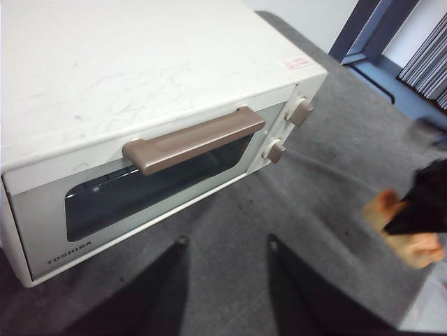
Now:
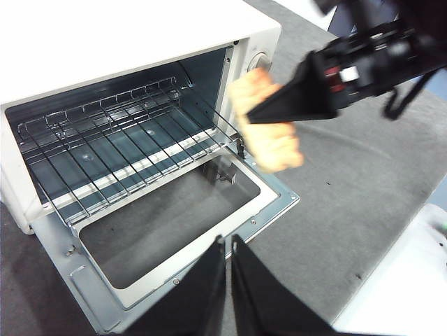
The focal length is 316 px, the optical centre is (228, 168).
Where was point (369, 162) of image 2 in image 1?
hidden
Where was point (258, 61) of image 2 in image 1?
[297, 108]
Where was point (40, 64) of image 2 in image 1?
[84, 113]
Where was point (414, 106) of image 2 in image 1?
[422, 151]
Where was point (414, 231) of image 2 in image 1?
[430, 292]
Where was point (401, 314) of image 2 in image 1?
out of view
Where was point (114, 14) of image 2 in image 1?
[159, 49]
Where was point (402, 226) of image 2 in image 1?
[419, 286]
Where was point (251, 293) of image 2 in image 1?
on the gripper
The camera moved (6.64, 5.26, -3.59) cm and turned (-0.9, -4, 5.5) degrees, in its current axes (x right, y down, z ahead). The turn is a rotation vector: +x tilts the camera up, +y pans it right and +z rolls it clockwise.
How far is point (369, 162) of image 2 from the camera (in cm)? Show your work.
Same point in image 1: hidden, so can't triangulate
Depth ≈ 59.6 cm
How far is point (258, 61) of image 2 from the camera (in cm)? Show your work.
Same point in image 1: (297, 108)
Lens distortion: small
Corrected for the turn = (297, 108) rotated by (0.9, 4, -5.5) degrees = (314, 94)
Disparity in x = 314 − 258 = 56 px
Pixels from centre = 314 − 228 = 86 px
Depth = (focal length × move right − pixels from centre × move ahead) / disparity = (316 × 6.64 − 86 × (-3.59)) / 56 = (2098.24 − (-308.74)) / 56 = 2406.98 / 56 = 43.0 cm
